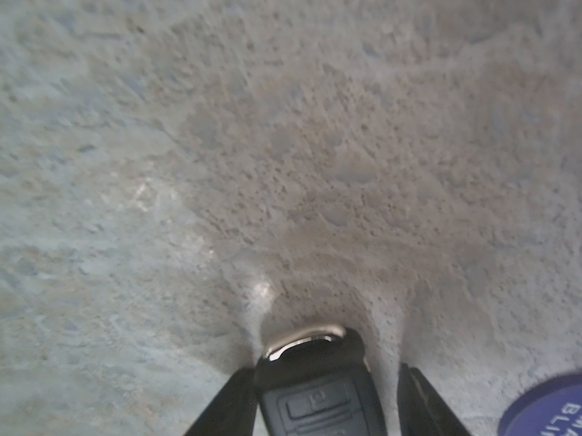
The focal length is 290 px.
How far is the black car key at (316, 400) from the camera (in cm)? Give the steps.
Physical size ~ 3.0 cm
Edges: (262, 414), (374, 387)
Size in the image = sqrt((374 - 262)**2 + (414 - 387)**2) = 115 px
Distance from the camera = focal length * physical size / size in the image = 290 * 3.0 / 115 = 7.6 cm
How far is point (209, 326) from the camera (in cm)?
8.2
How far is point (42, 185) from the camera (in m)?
0.07
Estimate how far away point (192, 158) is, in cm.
6.5
